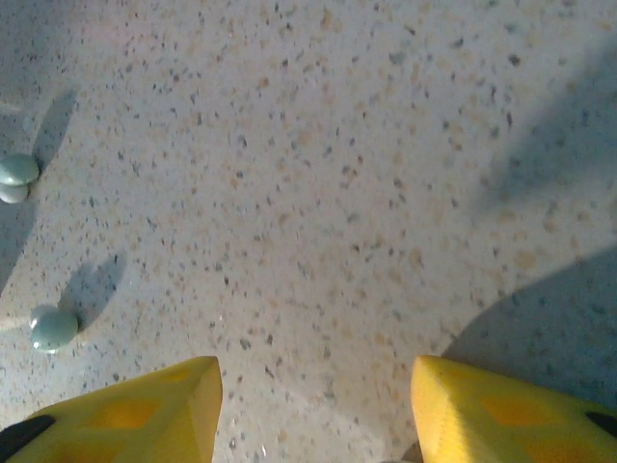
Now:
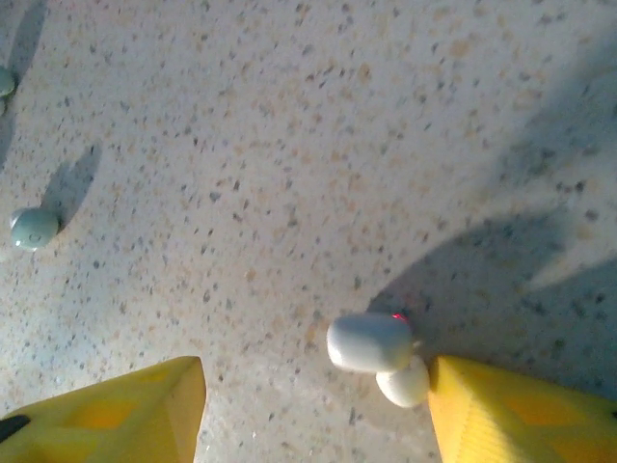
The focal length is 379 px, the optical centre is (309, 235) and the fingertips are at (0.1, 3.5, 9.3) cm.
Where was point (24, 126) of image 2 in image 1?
[46, 215]
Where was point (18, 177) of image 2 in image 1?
[38, 264]
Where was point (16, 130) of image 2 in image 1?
[38, 217]
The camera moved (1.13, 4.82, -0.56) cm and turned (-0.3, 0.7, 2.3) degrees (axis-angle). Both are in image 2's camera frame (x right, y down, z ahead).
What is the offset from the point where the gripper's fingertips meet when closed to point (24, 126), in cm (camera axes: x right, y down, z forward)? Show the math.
Same point in image 1: (46, 215)
Lens distortion: small
Corrected for the turn = (46, 215) rotated by (0.3, -0.7, -2.3) degrees = (38, 224)
Parallax in y = 224 - 126 = 98 px
Pixels from centre = 224 - 235 = -11 px
Depth = (focal length * move down - pixels from centre * move ahead) / parallax = (379 * 4.82 - (-11) * (-0.56)) / 98 = (1826.78 - 6.16) / 98 = 1820.62 / 98 = 18.6 cm
Right of the camera ~ -14.2 cm
Down from the camera ~ -5.4 cm
Offset = (right, down, depth) - fingertips = (-14.2, -5.4, 18.6) - (0.1, 3.5, 9.3) = (-14.3, -8.9, 9.3) cm
If I closed now, would that point be between the fingertips? no
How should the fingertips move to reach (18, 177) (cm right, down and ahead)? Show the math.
Same point in image 1: (38, 264)
Lens distortion: small
Corrected for the turn = (38, 264) rotated by (0.3, -0.7, -2.3) degrees = (32, 273)
Parallax in y = 273 - 177 = 96 px
Pixels from centre = 273 - 235 = 38 px
Depth = (focal length * move down - pixels from centre * move ahead) / parallax = (379 * 4.82 - 38 * (-0.56)) / 96 = (1826.78 - (-21.28)) / 96 = 1848.06 / 96 = 19.3 cm
Right of the camera ~ -15.0 cm
Down from the camera ~ -3.0 cm
Offset = (right, down, depth) - fingertips = (-15.0, -3.0, 19.3) - (0.1, 3.5, 9.3) = (-15.1, -6.5, 10.0) cm
If I closed now, would that point be between the fingertips? no
